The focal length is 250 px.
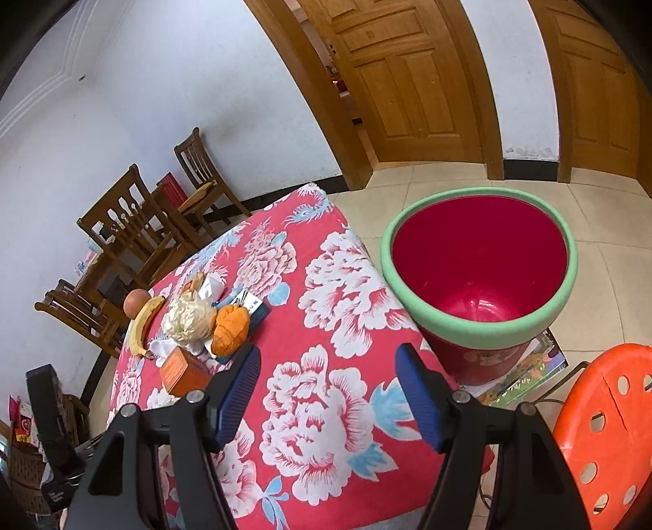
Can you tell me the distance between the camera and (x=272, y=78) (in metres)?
1.060

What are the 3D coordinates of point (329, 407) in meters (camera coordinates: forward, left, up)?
(0.187, -0.002, -0.101)

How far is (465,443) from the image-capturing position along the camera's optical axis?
5.1 cm

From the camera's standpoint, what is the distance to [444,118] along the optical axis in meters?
1.126

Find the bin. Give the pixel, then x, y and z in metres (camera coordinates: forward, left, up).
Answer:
[481, 330], at (0.185, -0.134, -0.041)

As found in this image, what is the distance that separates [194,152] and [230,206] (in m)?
0.633

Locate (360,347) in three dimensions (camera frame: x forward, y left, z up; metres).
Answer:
(0.213, -0.030, -0.056)

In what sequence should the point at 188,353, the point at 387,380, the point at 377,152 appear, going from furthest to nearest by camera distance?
the point at 377,152 → the point at 188,353 → the point at 387,380

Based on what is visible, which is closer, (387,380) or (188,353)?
(387,380)

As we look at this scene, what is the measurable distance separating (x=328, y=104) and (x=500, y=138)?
3.138 ft

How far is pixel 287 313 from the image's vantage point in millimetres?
279

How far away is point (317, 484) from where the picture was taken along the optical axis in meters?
0.146

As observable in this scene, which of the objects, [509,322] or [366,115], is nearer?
[509,322]

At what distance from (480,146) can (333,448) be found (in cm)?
162.4

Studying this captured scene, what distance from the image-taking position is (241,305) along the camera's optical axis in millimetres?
290

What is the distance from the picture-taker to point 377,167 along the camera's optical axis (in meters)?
1.651

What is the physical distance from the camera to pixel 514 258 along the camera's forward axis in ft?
1.073

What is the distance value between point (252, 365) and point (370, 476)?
4.88 inches
